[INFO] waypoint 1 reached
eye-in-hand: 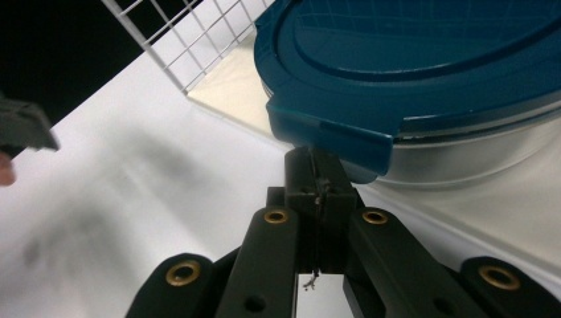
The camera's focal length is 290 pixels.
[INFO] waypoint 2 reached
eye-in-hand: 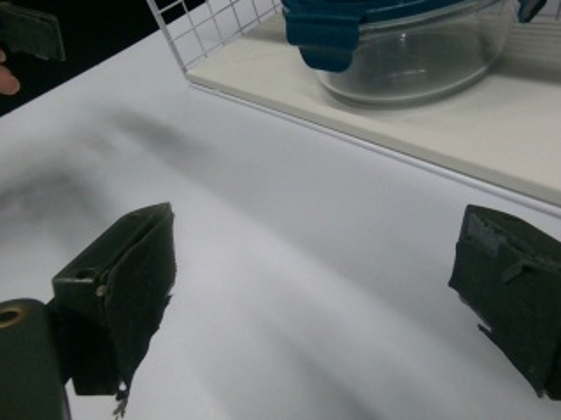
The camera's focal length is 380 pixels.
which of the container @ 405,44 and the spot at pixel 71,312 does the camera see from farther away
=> The container @ 405,44
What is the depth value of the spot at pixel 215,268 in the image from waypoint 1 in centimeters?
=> 6.1 centimetres
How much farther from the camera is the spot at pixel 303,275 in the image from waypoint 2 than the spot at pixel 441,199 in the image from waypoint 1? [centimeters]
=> 5.6 centimetres
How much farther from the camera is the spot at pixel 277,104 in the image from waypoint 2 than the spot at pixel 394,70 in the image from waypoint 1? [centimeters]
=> 20.0 centimetres
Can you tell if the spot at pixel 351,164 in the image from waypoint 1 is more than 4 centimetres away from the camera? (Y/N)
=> Y
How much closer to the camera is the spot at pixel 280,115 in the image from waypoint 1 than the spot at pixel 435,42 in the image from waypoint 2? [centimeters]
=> 10.6 centimetres
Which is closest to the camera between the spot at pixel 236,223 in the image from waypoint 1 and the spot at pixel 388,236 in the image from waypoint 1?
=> The spot at pixel 388,236 in the image from waypoint 1
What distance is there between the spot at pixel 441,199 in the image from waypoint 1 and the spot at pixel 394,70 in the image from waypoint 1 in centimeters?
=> 7.6 centimetres
